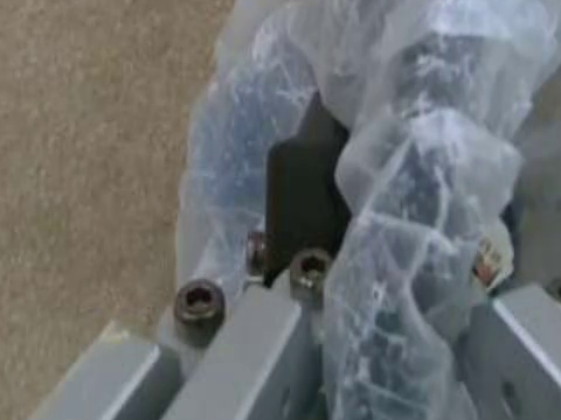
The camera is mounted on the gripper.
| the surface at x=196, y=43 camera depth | 0.373 metres. |
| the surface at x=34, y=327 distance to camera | 0.350 metres. |
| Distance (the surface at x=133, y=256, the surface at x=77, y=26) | 0.116 metres. |
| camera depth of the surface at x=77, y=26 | 0.360 metres. |
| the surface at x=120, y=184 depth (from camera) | 0.362 metres. |
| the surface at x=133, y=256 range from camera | 0.363 metres. |
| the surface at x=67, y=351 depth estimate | 0.354 metres. |
